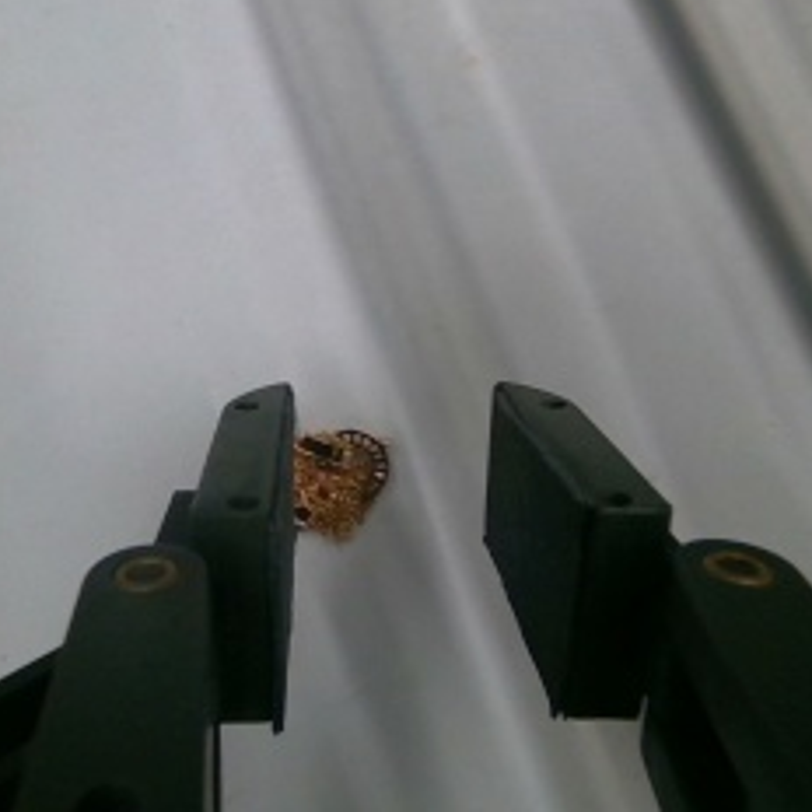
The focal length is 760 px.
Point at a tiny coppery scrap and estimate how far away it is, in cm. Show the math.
Location: (341, 460)
Opposite edges: (341, 432), (341, 540)
Size in pixels = 540 − 432 = 108 px
Physical size ≈ 1.8 cm
Distance = focal length × physical size ÷ size in pixels = 760 × 1.8 ÷ 108 = 12.7 cm
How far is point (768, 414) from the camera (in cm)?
13.0
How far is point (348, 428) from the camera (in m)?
0.131
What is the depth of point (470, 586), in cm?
12.6
